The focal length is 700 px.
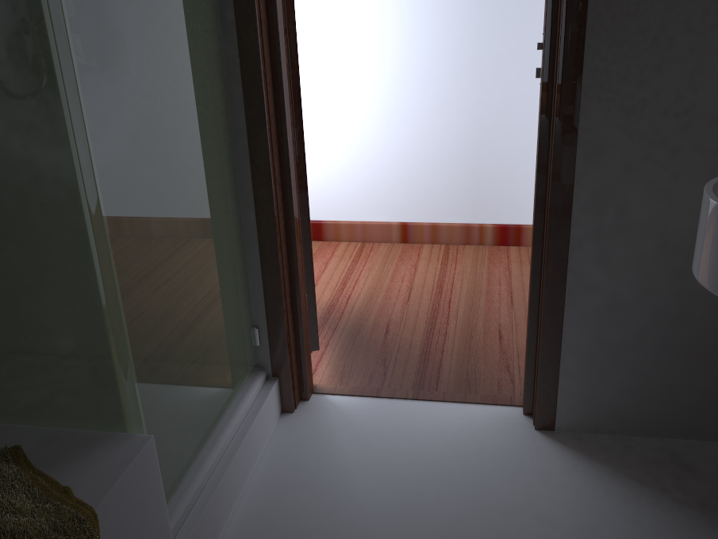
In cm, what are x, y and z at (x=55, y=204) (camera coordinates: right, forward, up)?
(-53, 125, 11)

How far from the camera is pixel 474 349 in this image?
2560 millimetres

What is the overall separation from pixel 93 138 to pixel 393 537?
1145mm

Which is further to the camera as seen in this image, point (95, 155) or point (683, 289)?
point (683, 289)

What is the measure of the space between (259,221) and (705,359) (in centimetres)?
130

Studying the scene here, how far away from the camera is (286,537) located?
173 cm

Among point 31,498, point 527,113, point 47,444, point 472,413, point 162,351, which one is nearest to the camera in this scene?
point 31,498

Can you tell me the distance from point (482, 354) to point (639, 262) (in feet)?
2.65

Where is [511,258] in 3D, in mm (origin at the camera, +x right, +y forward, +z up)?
(733, 3374, 53)

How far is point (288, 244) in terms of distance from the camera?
210 cm

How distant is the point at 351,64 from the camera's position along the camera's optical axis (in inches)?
132

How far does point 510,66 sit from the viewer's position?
3.22 metres

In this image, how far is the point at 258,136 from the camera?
1912 mm

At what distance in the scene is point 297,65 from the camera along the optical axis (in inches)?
78.6

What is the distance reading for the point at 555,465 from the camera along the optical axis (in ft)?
6.37

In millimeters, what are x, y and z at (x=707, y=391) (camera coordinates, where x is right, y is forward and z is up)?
(975, 1952, -342)

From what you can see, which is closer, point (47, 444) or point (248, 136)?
point (47, 444)

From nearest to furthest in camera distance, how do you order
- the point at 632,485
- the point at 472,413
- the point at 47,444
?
the point at 47,444
the point at 632,485
the point at 472,413

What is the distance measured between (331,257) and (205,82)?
181 centimetres

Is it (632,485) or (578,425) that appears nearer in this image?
(632,485)

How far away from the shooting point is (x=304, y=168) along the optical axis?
2.11 m

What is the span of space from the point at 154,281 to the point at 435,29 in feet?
7.23

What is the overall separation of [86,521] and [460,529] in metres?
0.94
